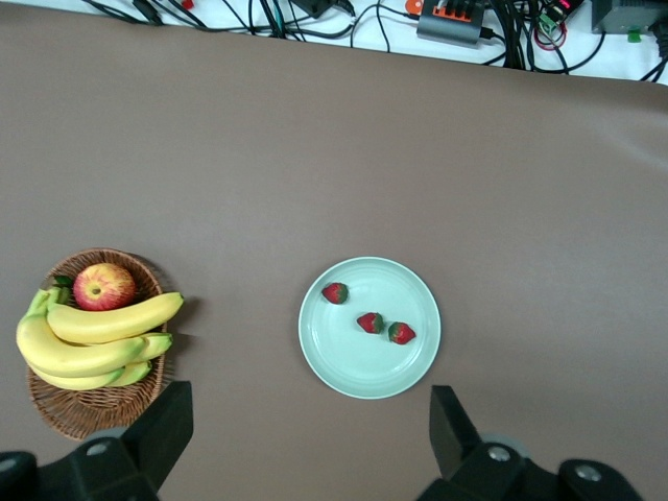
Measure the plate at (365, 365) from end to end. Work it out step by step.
Actual size ≈ 19.9 cm
Edge pixels: (369, 257), (369, 398)
Size in pixels = 398 - 257 = 141 px
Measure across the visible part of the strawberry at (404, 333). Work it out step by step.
Actual size ≈ 3.7 cm
Edge pixels: (388, 333), (414, 333)
Size in pixels = 414 - 388 = 26 px
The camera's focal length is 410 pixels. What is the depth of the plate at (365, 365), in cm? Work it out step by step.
Distance from the camera = focal length × actual size / size in pixels = 410 × 19.9 / 141 = 57.9 cm
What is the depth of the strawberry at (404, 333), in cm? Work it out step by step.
Distance from the camera = focal length × actual size / size in pixels = 410 × 3.7 / 26 = 58.3 cm
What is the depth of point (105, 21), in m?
0.65
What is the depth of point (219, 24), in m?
0.65
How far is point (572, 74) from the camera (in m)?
0.61
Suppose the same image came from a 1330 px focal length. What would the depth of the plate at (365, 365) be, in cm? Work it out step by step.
Distance from the camera = focal length × actual size / size in pixels = 1330 × 19.9 / 141 = 187.7 cm
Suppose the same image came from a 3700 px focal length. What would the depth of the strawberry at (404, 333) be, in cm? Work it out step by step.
Distance from the camera = focal length × actual size / size in pixels = 3700 × 3.7 / 26 = 526.5 cm
